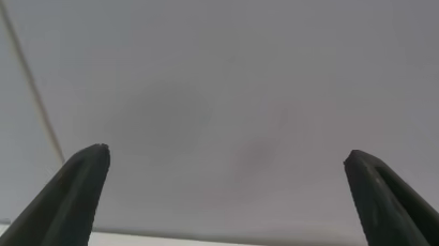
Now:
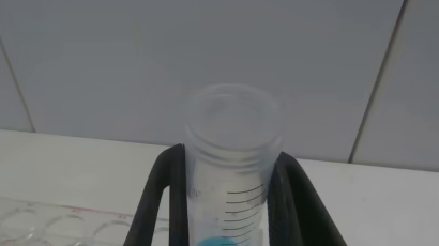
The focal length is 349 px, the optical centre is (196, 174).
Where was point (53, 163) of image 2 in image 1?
out of view
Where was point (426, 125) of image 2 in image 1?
[138, 189]
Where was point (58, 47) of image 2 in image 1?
out of view
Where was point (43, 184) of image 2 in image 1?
out of view
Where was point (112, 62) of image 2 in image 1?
out of view
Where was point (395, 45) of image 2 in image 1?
[38, 103]
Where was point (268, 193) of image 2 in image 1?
on the gripper
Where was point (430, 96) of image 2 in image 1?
[120, 159]
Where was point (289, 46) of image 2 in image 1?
out of view
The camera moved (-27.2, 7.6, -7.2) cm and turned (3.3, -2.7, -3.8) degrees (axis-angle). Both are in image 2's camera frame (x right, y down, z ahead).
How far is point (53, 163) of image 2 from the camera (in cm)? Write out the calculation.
Same point in image 1: out of view, so can't triangulate
Depth ≈ 41.5 cm
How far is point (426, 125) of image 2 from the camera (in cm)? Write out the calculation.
Same point in image 1: (138, 189)
Lens distortion: small
Without the rotation = (138, 189) rotated by (-3.3, 2.7, 3.8) degrees = (153, 206)
Parallax in x = 153 - 426 = -273 px
Pixels from centre = 153 - 196 = -43 px
Depth = (focal length · move right - pixels from centre · move ahead) / parallax = (349 · (-27.2) - (-43) · (-7.2)) / (-273) = (-9492.8 - 309.6) / (-273) = -9802.4 / (-273) = 35.9 cm
